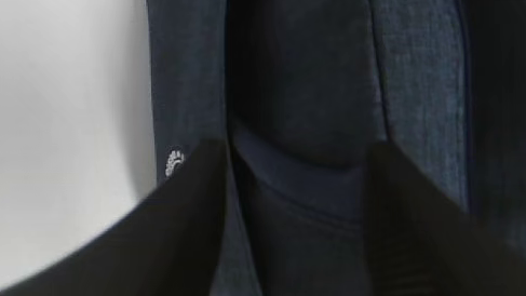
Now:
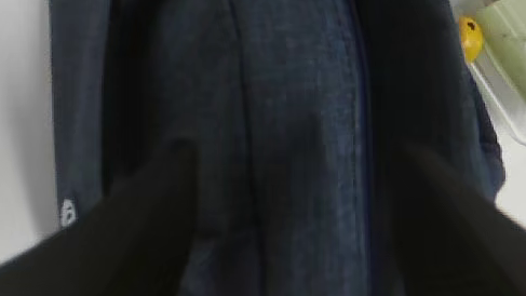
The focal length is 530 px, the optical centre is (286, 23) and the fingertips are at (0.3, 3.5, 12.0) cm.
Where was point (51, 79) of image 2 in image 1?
[149, 49]
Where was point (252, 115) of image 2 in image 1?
[384, 68]
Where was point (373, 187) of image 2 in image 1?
[471, 146]
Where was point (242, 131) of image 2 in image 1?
[376, 81]
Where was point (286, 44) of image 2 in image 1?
[408, 12]
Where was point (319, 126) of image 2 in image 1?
[433, 86]
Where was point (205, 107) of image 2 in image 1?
[333, 63]
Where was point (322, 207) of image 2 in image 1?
[435, 155]
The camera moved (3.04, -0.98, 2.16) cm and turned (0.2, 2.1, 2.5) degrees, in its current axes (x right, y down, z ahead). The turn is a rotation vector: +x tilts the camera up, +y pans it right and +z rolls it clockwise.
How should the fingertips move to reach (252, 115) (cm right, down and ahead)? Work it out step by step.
Same point in image 1: (384, 68)
Lens distortion: small
With the camera's turn undone = (384, 68) rotated by (-0.2, -2.1, -2.5) degrees = (366, 66)
Shift in x = 366 − 252 = 114 px
Pixels from centre = 366 − 286 = 80 px
Depth = (focal length × move right − pixels from centre × move ahead) / shift = (530 × 3.04 − 80 × 2.16) / 114 = (1611.2 − 172.8) / 114 = 1438.4 / 114 = 12.6 cm
Right of the camera = (x − centre x) × depth / focal length = (252 − 286) × 12.6 / 530 = -0.8 cm
Down from the camera = (y − centre y) × depth / focal length = (115 − 23) × 12.6 / 530 = 2.2 cm
From the fingertips = (right, down, depth) − fingertips = (-0.8, 2.2, 12.6) − (0.3, 3.5, 12.0) = (-1.1, -1.3, 0.6) cm
Between the fingers? maybe
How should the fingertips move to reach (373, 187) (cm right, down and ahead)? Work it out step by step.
Same point in image 1: (471, 146)
Lens distortion: small
With the camera's turn undone = (471, 146) rotated by (-0.2, -2.1, -2.5) degrees = (455, 139)
Shift in x = 455 − 373 = 82 px
Pixels from centre = 455 − 286 = 169 px
Depth = (focal length × move right − pixels from centre × move ahead) / shift = (530 × 3.04 − 169 × 2.16) / 82 = (1611.2 − 365.04) / 82 = 1246.16 / 82 = 15.2 cm
Right of the camera = (x − centre x) × depth / focal length = (373 − 286) × 15.2 / 530 = 2.5 cm
Down from the camera = (y − centre y) × depth / focal length = (187 − 23) × 15.2 / 530 = 4.7 cm
From the fingertips = (right, down, depth) − fingertips = (2.5, 4.7, 15.2) − (0.3, 3.5, 12.0) = (2.2, 1.2, 3.2) cm
Between the fingers? no
